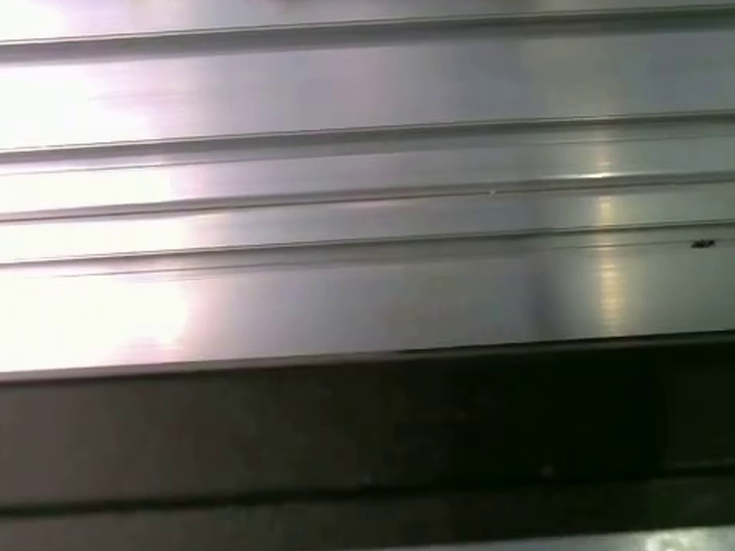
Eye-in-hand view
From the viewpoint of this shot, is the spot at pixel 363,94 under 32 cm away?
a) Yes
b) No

a) Yes

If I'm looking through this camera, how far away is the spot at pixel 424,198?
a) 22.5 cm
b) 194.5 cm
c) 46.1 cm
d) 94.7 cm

a) 22.5 cm

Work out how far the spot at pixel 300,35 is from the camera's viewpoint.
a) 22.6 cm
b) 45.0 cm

a) 22.6 cm

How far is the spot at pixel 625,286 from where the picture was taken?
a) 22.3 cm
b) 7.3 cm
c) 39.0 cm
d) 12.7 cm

a) 22.3 cm

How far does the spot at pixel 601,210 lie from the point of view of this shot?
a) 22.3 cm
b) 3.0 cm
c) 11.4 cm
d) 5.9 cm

a) 22.3 cm

